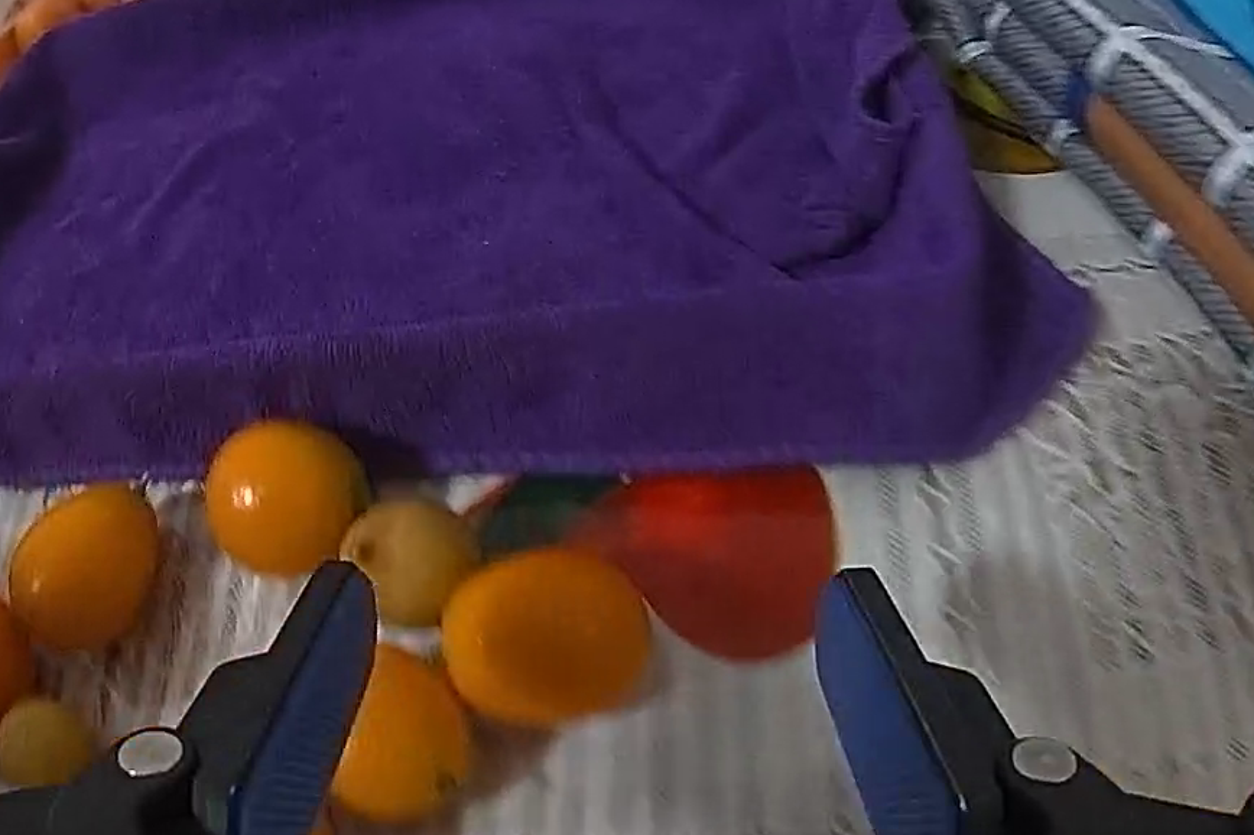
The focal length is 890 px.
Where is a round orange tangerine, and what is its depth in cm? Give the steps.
Pixel: (548, 634)
Edges: (445, 667), (646, 608)
Apparent span = √((646 − 445)² + (667 − 608)²) = 209 px
Real span ≈ 3.6 cm
Depth = focal length × real span ÷ apparent span = 890 × 3.6 ÷ 209 = 15.3 cm
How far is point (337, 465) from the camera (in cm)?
17.2
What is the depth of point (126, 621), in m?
0.172
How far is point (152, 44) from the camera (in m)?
0.321
